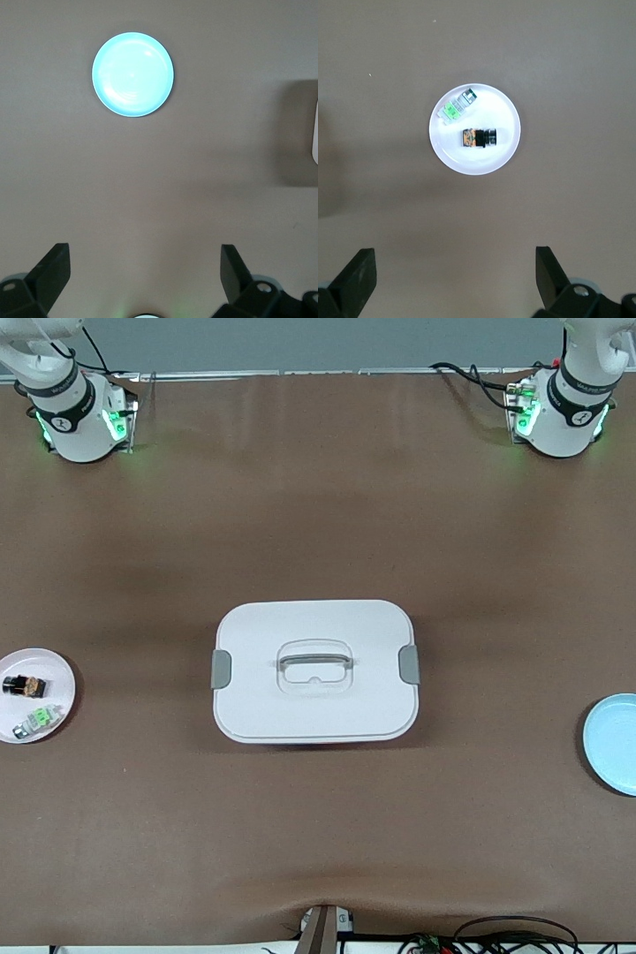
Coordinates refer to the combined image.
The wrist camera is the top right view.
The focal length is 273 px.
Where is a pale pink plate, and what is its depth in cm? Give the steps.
Pixel: (486, 163)
Endpoints: (474, 83), (474, 175)
Apparent size = 175 - 83 = 92 px
Actual size ~ 18.5 cm
Depth = focal length * actual size / apparent size = 273 * 18.5 / 92 = 54.9 cm
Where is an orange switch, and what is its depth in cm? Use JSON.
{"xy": [481, 136], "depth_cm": 53.5}
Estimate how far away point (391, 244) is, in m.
0.612
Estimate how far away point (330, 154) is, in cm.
57.7
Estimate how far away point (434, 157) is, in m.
0.575
